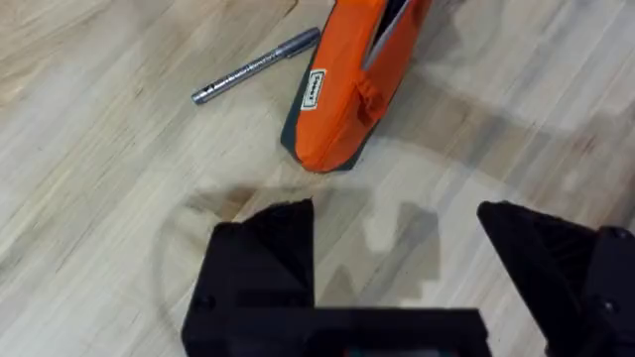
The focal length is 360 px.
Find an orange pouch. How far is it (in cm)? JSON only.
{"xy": [353, 89], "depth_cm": 27.0}
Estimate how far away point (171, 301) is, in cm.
32.6
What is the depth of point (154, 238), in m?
0.331
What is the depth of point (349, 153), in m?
0.317
